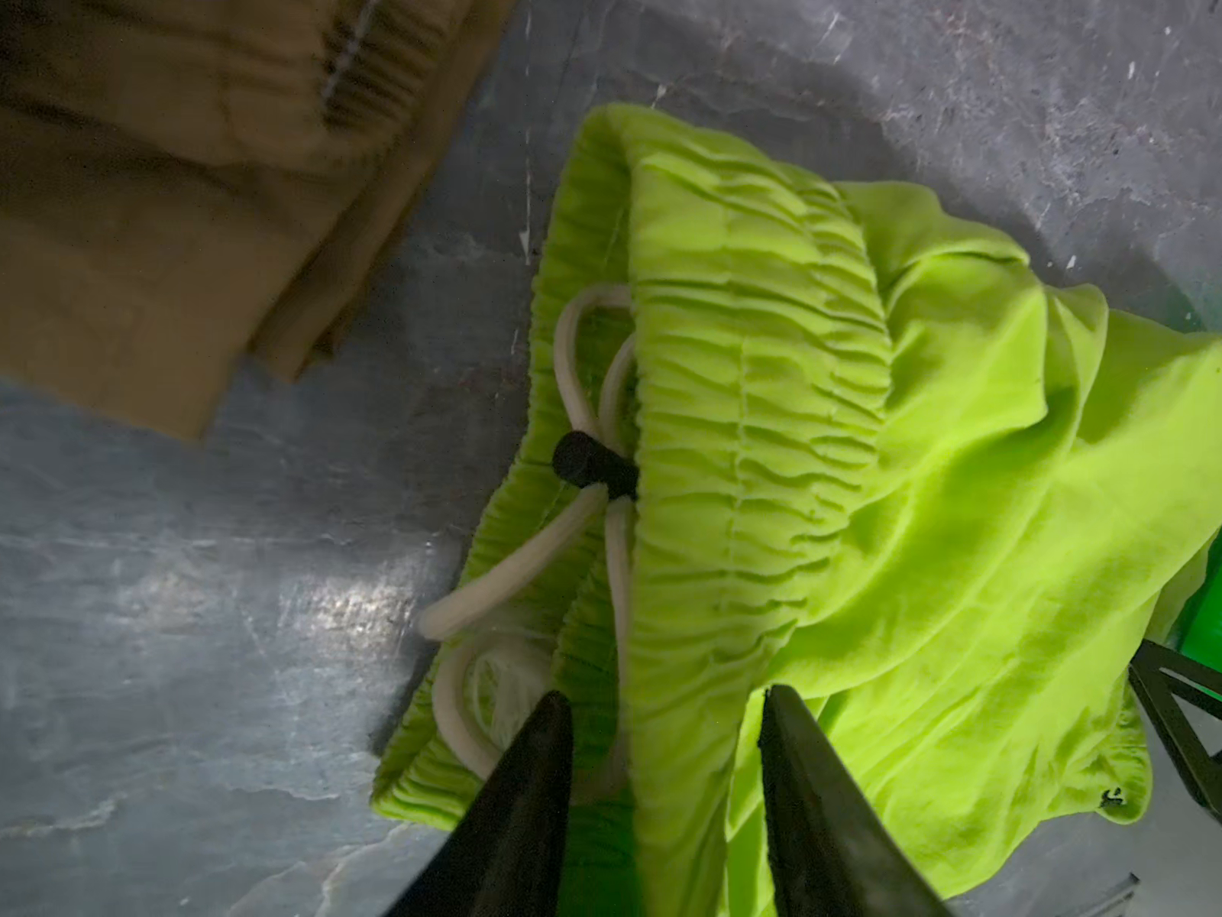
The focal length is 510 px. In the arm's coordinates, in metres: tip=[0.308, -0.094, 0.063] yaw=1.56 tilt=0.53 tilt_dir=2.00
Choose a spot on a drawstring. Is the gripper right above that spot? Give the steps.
Drawstring: at (463, 724)
Going straight down, the gripper lands at: (665, 733)
Offset right in the picture ≈ -0.032 m
Offset up in the picture ≈ 0.000 m
Picture right, in the arm's axes = (cos(yaw), sin(yaw)) = (cos(1.56), sin(1.56)) = (0.011, 1.000)
Picture up, in the arm's axes = (-sin(yaw), cos(yaw)) = (-1.000, 0.011)
Move = offset right * picture right + offset up * picture up = -0.032 * (0.011, 1.000) + 0.000 * (-1.000, 0.011) = (0.000, -0.032) m
Goal = tip + move = (0.308, -0.094) + (0.000, -0.032) = (0.308, -0.126) m
Distance to move = sqrt(0.000^2 + (-0.032)^2) = 0.032 m
Lined up (within 0.02 m)? 0.032 >= 0.02, so no
